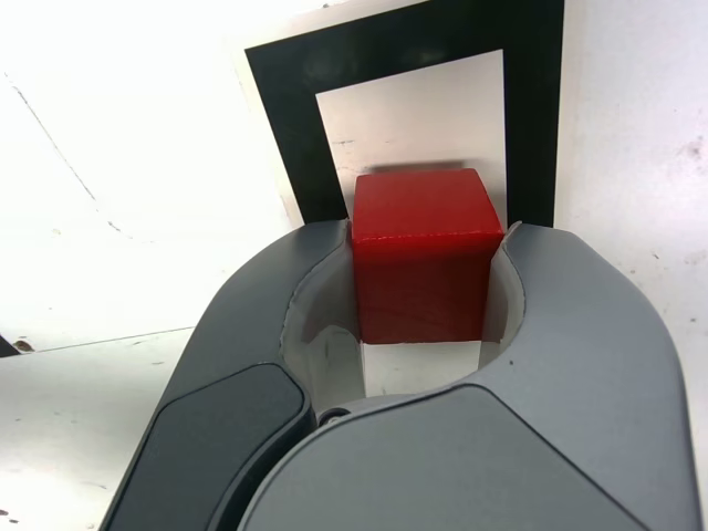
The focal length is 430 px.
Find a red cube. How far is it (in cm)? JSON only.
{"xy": [423, 257], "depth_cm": 11.2}
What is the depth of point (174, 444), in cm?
6.5
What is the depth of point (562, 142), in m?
0.15
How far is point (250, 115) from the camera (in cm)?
14.8
